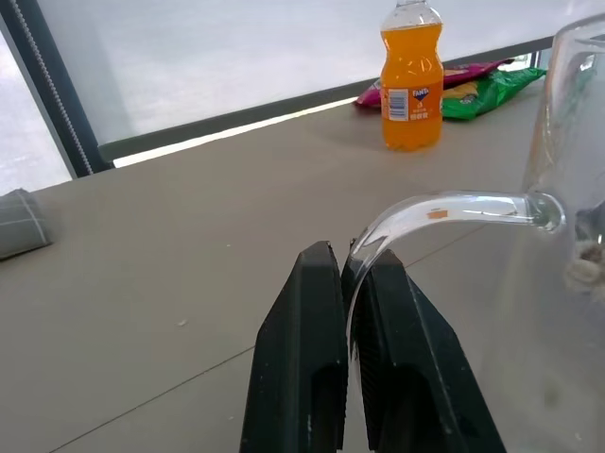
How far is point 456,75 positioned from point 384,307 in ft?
1.660

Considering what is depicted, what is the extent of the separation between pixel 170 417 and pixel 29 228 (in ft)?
0.816

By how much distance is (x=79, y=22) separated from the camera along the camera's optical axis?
1.756ft

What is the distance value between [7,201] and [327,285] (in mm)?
405

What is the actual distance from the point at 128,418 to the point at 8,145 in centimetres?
58.4

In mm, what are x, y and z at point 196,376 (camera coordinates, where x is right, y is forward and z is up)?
(-50, 175, -69)

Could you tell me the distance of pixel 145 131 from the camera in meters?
0.617

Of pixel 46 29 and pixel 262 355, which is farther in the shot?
pixel 46 29

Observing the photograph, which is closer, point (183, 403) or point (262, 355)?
point (262, 355)

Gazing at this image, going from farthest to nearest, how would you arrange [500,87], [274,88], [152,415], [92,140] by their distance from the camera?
[274,88], [92,140], [500,87], [152,415]

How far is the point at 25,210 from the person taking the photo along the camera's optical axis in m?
0.335

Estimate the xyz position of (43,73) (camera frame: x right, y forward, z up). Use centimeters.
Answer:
(-38.1, 53.9, 22.9)

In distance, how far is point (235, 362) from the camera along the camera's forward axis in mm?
178

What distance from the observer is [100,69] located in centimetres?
56.5

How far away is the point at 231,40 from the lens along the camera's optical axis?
635 millimetres

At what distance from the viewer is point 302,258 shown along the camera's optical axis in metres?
0.080

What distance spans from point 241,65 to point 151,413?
620mm

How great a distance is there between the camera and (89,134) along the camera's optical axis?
1.891 feet

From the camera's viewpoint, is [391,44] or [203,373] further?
[391,44]

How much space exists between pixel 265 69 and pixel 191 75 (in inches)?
5.25

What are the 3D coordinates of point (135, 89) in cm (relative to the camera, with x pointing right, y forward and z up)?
(-26.9, 59.3, 22.5)

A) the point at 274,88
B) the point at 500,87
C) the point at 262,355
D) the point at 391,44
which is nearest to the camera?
the point at 262,355

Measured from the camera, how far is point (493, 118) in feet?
1.488
